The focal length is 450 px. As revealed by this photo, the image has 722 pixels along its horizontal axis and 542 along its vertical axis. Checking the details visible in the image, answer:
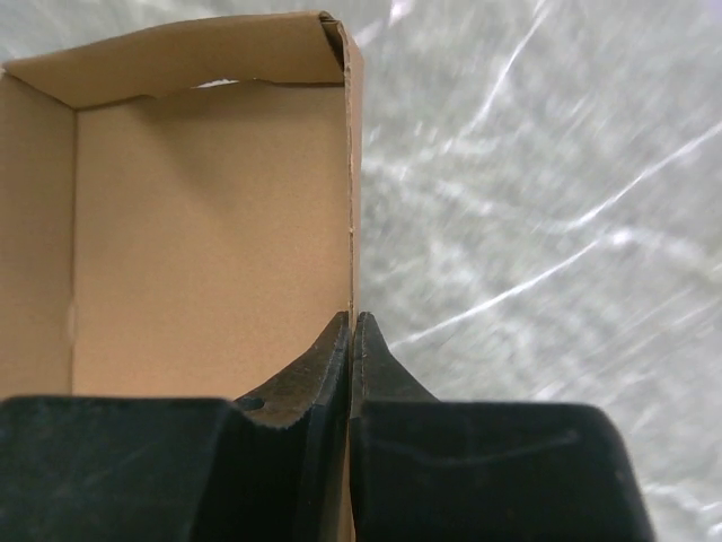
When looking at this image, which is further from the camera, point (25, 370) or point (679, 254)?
point (679, 254)

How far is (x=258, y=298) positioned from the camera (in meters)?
0.158

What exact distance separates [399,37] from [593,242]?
20.2 cm

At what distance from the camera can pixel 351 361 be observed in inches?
4.10

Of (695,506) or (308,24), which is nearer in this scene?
(308,24)

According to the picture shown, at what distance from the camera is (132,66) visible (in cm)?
15.1

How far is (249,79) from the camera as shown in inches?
6.10

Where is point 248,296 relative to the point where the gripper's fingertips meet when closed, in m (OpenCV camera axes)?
(-0.038, -0.009, 0.009)

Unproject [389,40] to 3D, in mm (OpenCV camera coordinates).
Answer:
(14, -156, 302)

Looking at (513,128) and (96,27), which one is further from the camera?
(513,128)

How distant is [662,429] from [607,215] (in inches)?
6.27

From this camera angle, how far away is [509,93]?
32.5cm

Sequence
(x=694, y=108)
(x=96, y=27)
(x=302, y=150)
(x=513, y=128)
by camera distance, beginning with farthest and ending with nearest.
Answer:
(x=694, y=108) > (x=513, y=128) > (x=96, y=27) > (x=302, y=150)

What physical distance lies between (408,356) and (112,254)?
6.49 inches

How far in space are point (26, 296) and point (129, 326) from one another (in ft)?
0.134

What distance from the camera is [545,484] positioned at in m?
0.030

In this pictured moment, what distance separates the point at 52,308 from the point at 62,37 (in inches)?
6.30

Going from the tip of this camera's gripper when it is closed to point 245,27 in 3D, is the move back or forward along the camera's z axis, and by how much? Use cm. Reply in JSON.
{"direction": "back", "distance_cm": 1.9}

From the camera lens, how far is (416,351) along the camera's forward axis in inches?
10.50

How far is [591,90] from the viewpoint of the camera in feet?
1.157

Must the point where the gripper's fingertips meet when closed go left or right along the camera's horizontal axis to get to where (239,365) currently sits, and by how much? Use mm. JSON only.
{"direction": "left", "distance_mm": 42}

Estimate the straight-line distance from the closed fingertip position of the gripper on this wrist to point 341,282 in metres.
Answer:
0.014

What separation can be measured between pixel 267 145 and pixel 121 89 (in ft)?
0.205

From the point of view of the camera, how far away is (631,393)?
310mm

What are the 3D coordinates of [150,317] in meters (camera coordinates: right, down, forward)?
(-0.083, 0.019, 0.168)

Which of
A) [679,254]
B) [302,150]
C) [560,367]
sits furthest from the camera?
[679,254]

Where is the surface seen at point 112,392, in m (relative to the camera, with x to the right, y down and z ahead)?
(-0.101, 0.049, 0.173)
